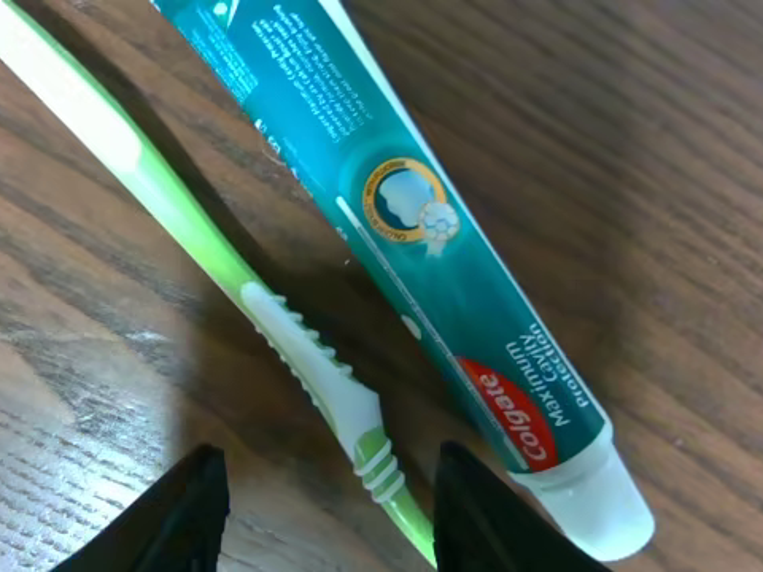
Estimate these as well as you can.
On the horizontal interval spanning the centers of the green toothbrush at <38, 61> and the teal toothpaste tube at <283, 50>, which end, right or left, is the teal toothpaste tube at <283, 50> at?
[A] right [B] left
Answer: [A] right
Quick one: tapping the teal toothpaste tube at <283, 50> to move it farther from the green toothbrush at <38, 61>. left or right side, as seen in the image?
[A] right [B] left
Answer: [B] left
